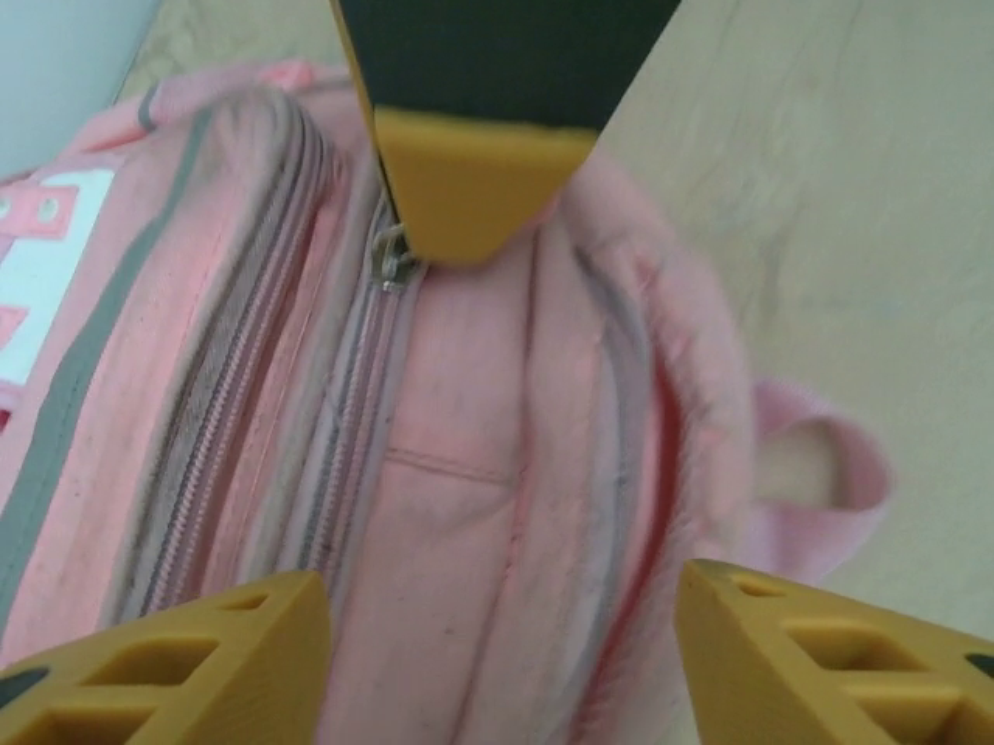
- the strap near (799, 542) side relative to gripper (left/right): right
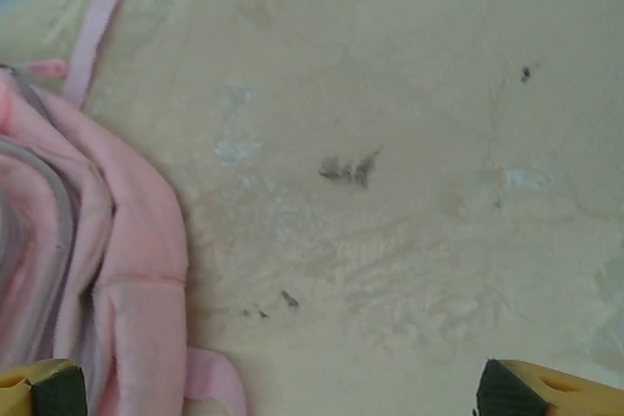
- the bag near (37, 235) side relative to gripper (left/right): left
